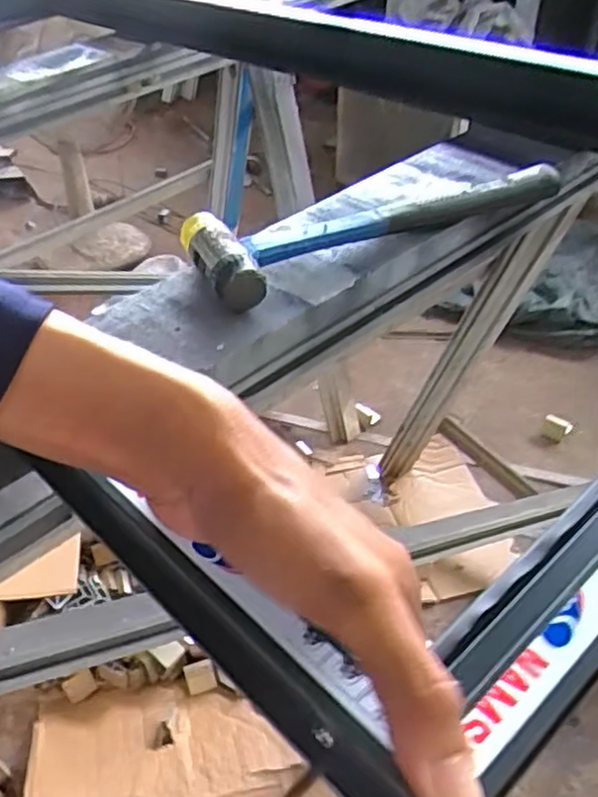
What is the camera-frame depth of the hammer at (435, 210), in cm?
51.3
